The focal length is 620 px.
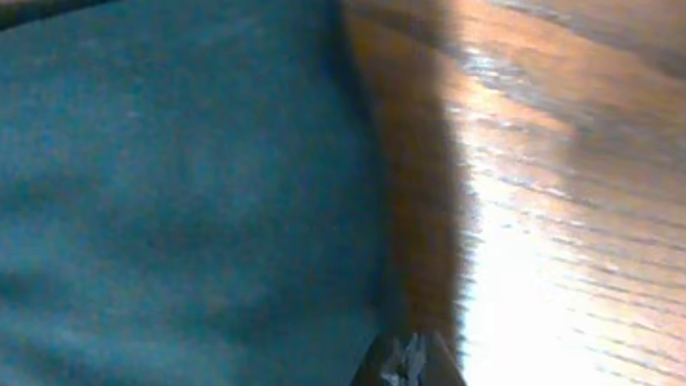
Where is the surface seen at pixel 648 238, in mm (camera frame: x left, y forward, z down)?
(-74, 142, 11)

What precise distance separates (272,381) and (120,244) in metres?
0.055

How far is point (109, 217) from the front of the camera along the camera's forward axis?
0.176 metres

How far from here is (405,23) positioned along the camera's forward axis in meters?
0.155

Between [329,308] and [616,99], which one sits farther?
[329,308]

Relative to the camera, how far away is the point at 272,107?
6.34 inches

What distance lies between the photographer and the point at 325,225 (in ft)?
0.532

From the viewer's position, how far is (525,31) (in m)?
0.145

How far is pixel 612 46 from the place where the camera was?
0.139 m

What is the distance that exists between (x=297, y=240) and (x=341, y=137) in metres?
0.029

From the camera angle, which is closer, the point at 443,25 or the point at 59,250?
the point at 443,25

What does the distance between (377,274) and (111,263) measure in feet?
0.241

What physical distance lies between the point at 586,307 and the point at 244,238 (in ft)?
0.292

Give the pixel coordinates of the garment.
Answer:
(88, 213)

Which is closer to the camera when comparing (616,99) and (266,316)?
(616,99)

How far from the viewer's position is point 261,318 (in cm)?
16.8

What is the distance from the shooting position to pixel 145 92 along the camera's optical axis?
16.8 centimetres

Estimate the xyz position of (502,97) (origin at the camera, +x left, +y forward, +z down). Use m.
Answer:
(-0.040, 0.149, -0.024)
